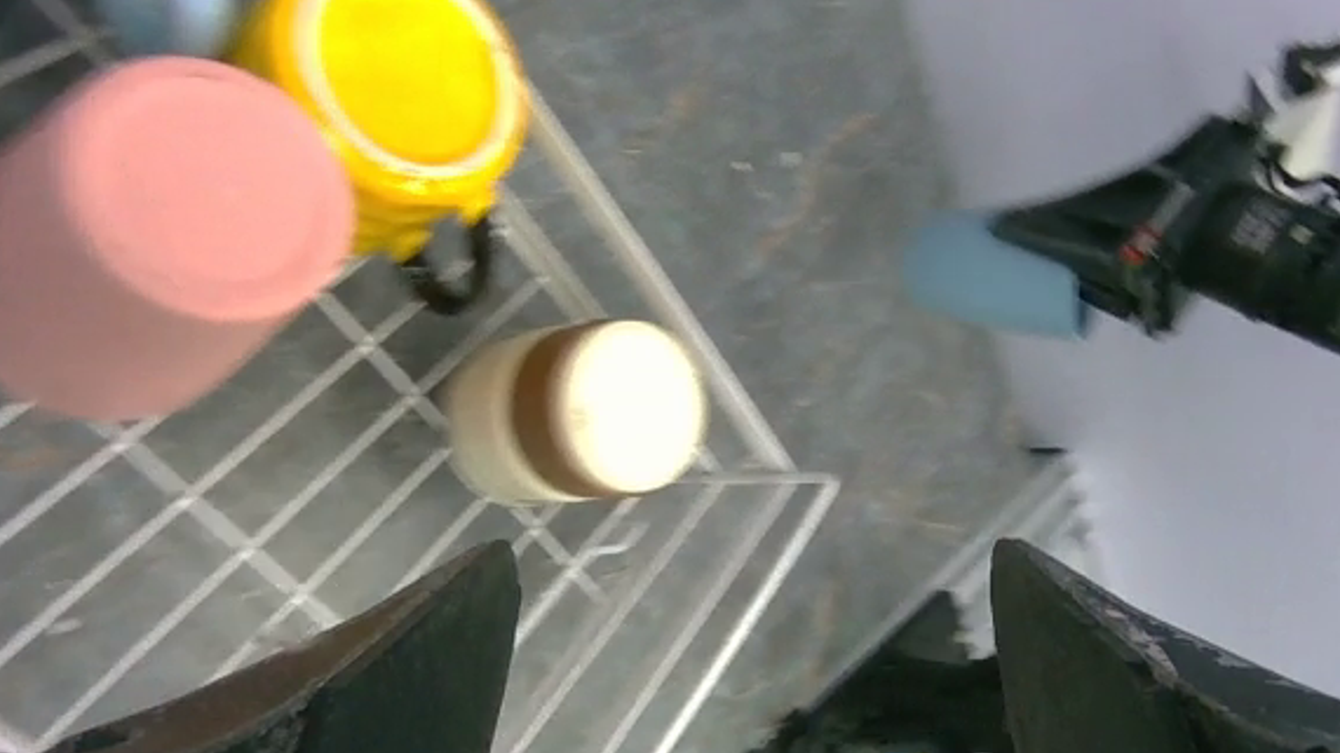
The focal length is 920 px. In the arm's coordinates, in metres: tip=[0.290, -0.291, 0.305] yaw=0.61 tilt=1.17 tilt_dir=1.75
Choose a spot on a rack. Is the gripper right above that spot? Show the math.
Rack: pixel (181, 545)
Spot straight below the gripper: (222, 545)
Offset right in the image ≈ -0.014 m
Offset up in the image ≈ 0.000 m
Image right, in the arm's axes = (cos(yaw), sin(yaw)) = (cos(0.61), sin(0.61)) = (0.820, 0.573)
Image up, in the arm's axes = (-sin(yaw), cos(yaw)) = (-0.573, 0.820)
Move = offset right · image right + offset up · image up = -0.014 · (0.820, 0.573) + 0.000 · (-0.573, 0.820) = (-0.011, -0.008) m
Target = tip + move = (0.290, -0.291) + (-0.011, -0.008) = (0.279, -0.299) m
Distance to move = √((-0.011)² + (-0.008)²) = 0.014 m
Lined up (within 0.02 m)? 0.014 < 0.02, so yes
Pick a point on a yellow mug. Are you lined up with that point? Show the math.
Yellow mug: pixel (369, 34)
Spot straight below the gripper: (222, 545)
Offset right in the image ≈ -0.004 m
Offset up in the image ≈ 0.154 m
Image right, in the arm's axes = (cos(yaw), sin(yaw)) = (cos(0.61), sin(0.61)) = (0.820, 0.573)
Image up, in the arm's axes = (-sin(yaw), cos(yaw)) = (-0.573, 0.820)
Move = offset right · image right + offset up · image up = -0.004 · (0.820, 0.573) + 0.154 · (-0.573, 0.820) = (-0.092, 0.124) m
Target = tip + move = (0.290, -0.291) + (-0.092, 0.124) = (0.198, -0.167) m
Distance to move = √((-0.092)² + 0.124²) = 0.154 m
Lined up (within 0.02 m)? 0.154 ≥ 0.02, so no
